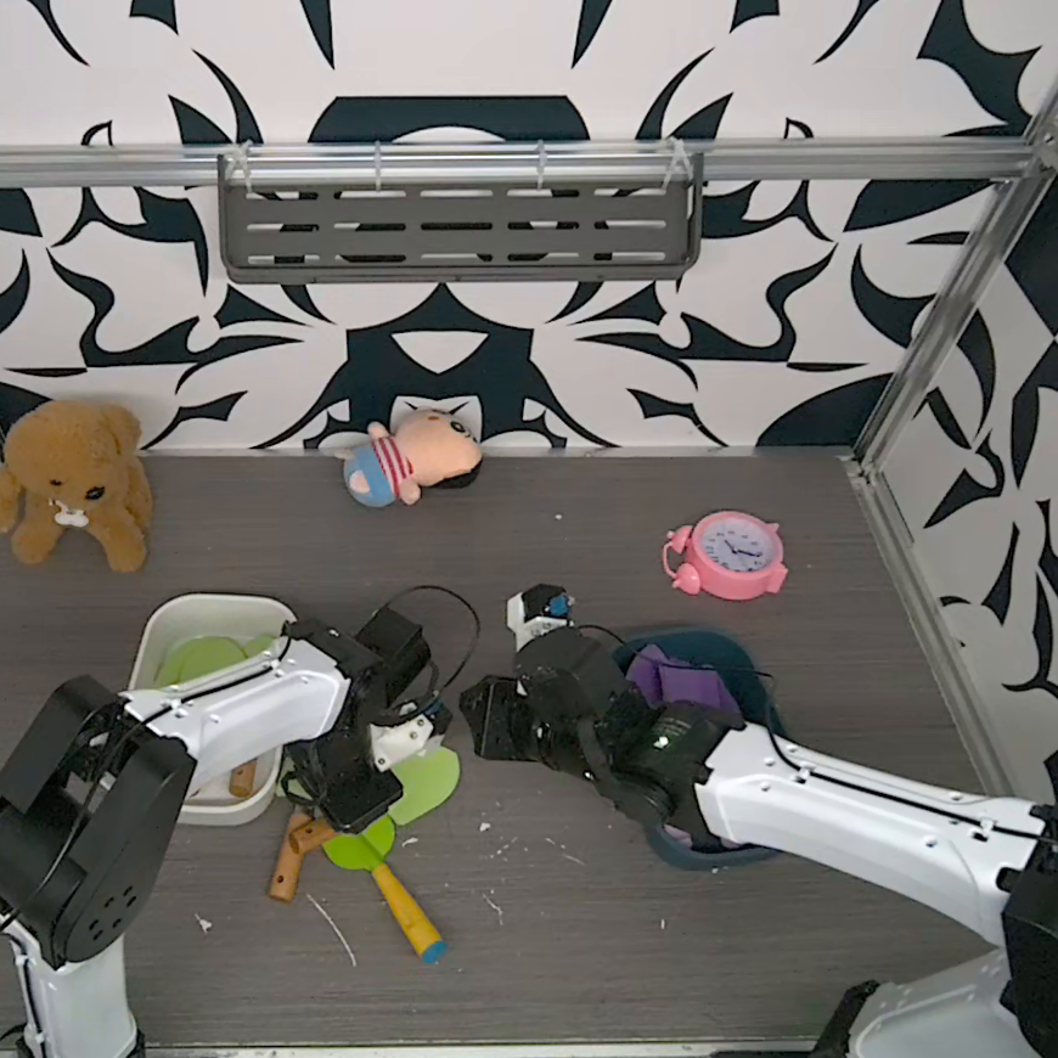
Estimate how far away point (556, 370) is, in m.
1.171
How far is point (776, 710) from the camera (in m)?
0.916
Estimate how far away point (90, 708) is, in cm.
50.4
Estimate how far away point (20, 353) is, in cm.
114.2
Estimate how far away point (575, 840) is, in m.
0.902
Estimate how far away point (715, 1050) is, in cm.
78.9
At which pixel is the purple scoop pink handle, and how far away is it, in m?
(653, 679), 0.957 m
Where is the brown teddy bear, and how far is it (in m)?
(72, 463), 0.971 m
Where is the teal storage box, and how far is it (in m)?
(754, 696), 0.958 m
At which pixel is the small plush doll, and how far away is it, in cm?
(432, 448), 113.4 cm
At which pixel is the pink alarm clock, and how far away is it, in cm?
(727, 552), 109.7 cm
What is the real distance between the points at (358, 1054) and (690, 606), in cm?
61.0
